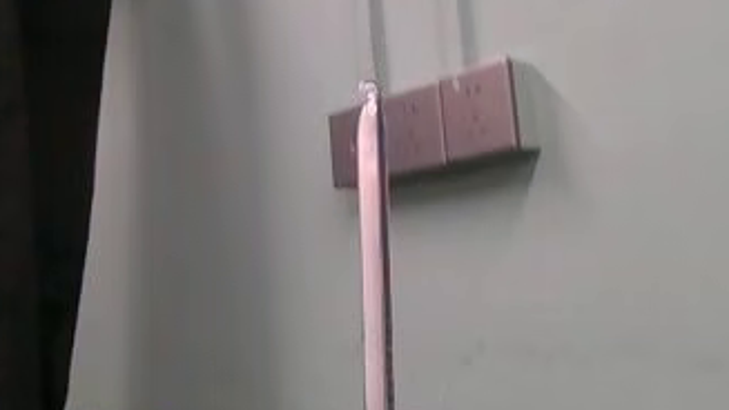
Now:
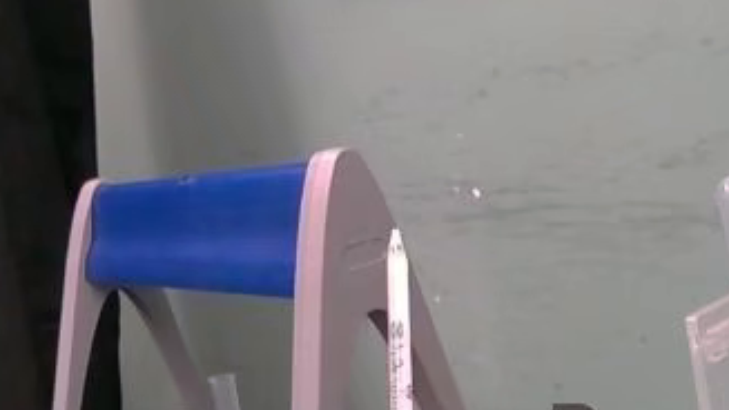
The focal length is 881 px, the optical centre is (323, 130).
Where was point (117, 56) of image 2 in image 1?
[107, 251]
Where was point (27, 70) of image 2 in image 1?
[27, 268]
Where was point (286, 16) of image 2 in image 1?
[283, 248]
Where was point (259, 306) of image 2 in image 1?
out of view
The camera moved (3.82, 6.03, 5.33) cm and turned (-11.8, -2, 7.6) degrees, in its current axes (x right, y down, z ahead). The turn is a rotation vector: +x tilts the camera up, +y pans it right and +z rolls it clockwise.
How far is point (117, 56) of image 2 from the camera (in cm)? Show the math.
In image 1: (107, 251)
Lens distortion: small
With the camera's turn undone = (107, 251) rotated by (11.8, 2, -7.6) degrees = (147, 94)
Shift in y = 94 − 56 = 38 px
Pixels from centre = 94 − 130 = -36 px
Depth = (focal length × move down − pixels from centre × move ahead) ÷ shift = (881 × 6.03 − (-36) × 5.33) ÷ 38 = (5312.43 − (-191.88)) ÷ 38 = 5504.31 ÷ 38 = 144.9 cm
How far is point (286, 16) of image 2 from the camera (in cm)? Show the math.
In image 1: (283, 248)
Lens distortion: small
With the camera's turn undone = (283, 248) rotated by (11.8, 2, -7.6) degrees = (318, 68)
Shift in y = 68 − 16 = 52 px
Pixels from centre = 68 − 130 = -62 px
Depth = (focal length × move down − pixels from centre × move ahead) ÷ shift = (881 × 6.03 − (-62) × 5.33) ÷ 52 = (5312.43 − (-330.46)) ÷ 52 = 5642.89 ÷ 52 = 108.5 cm
